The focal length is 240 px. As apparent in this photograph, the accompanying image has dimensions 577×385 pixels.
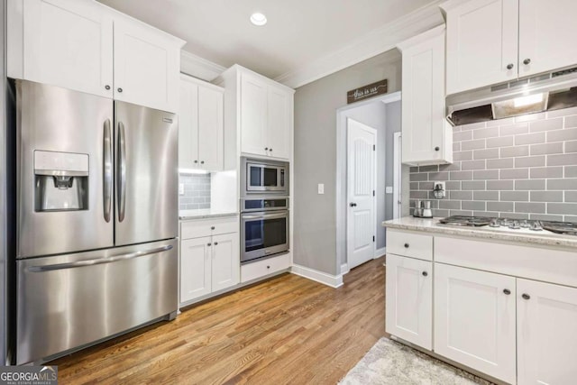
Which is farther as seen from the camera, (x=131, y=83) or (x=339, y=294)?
(x=339, y=294)

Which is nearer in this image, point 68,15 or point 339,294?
point 68,15

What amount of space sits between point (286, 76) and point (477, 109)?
2389 mm

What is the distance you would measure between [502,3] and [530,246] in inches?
61.5

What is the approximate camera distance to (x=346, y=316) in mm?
2283

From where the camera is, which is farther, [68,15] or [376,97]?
[376,97]

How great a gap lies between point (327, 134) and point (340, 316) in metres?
2.07

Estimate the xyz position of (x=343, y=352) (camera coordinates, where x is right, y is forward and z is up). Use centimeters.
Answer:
(40, 179, -117)

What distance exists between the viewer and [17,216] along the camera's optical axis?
1.50m

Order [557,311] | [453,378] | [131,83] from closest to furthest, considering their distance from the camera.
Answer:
[557,311], [453,378], [131,83]

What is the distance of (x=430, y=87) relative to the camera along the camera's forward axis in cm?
192

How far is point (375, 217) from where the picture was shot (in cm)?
412

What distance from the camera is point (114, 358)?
1.71 metres

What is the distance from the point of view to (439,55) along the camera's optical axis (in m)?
1.88

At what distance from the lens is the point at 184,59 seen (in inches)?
114

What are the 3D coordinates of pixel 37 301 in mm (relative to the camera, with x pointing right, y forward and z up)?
(-1590, 1549, -691)

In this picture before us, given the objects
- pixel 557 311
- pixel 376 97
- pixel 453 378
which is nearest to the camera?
pixel 557 311

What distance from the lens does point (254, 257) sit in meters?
2.94

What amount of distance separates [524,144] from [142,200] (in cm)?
291

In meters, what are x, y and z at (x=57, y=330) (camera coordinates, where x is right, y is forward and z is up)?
(-1.52, 1.61, -0.91)

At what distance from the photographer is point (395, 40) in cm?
245

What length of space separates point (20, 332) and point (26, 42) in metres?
1.84

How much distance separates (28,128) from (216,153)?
5.12ft
